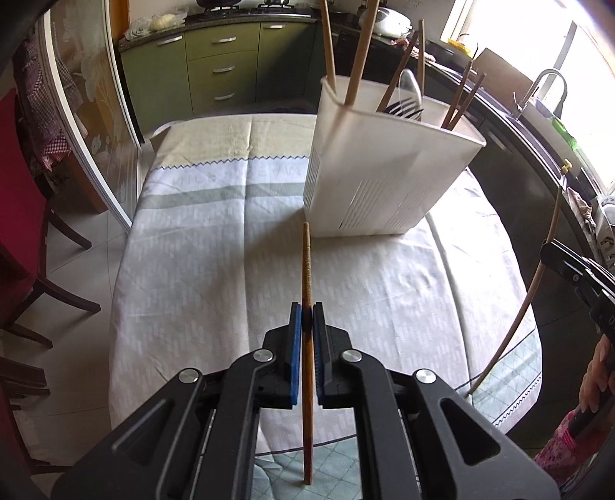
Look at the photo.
The spot at pixel (x=449, y=373) closer than 84 mm to the lens?
=> No
Estimate the real-world distance between the spot at pixel (x=449, y=373) and the spot at pixel (x=280, y=185). I need it in mm. Leave out the unit.
=> 308
depth from camera for the spot at pixel (x=349, y=365)
I need it in mm. Leave out the unit.
=> 76
The spot at pixel (x=188, y=345) — depth? I need it in mm. Leave out the unit.
=> 189
Which sits closer to the camera, the spot at pixel (x=237, y=176) or the spot at pixel (x=279, y=290), in this frame?
=> spot at pixel (x=279, y=290)
